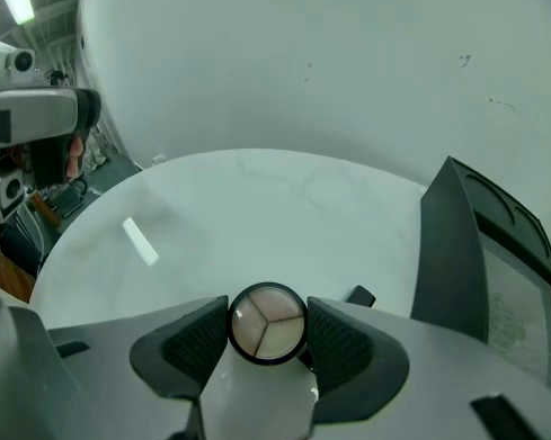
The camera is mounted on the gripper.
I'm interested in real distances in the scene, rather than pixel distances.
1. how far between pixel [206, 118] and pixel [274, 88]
26.4 centimeters
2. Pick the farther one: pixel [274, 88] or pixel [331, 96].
pixel [274, 88]
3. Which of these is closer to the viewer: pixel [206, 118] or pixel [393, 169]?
pixel [393, 169]
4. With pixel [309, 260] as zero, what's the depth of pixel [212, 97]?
23.6 centimeters
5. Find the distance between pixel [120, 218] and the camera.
20.6 centimeters
